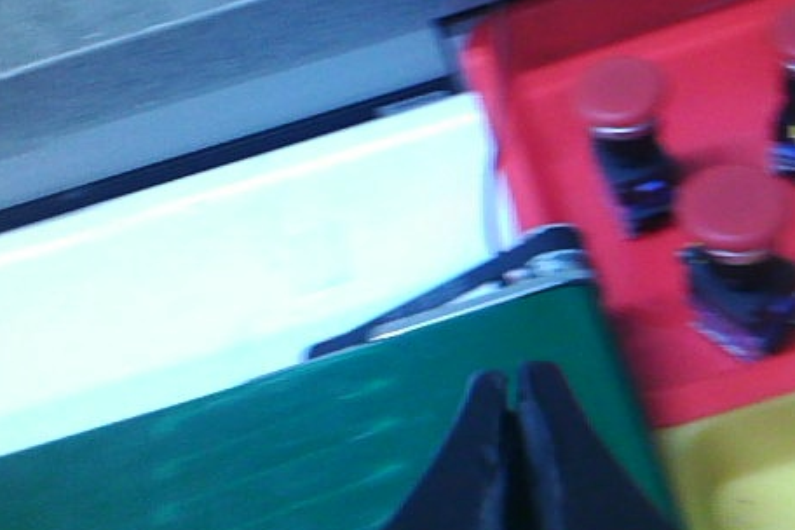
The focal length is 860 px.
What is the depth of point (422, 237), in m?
0.41
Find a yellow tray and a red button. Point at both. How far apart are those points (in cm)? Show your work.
Yellow tray: pixel (747, 469), depth ≈ 30.1 cm
Red button: pixel (734, 204), depth ≈ 28.5 cm
Gap in the image plane ≈ 9.3 cm
Depth gap = 30.1 − 28.5 = 1.6 cm
Distance = √(gap in the image plane² + depth gap²) = √(9.3² + 1.6²) = 9.4 cm
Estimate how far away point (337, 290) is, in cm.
40.2
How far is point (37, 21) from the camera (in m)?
0.43
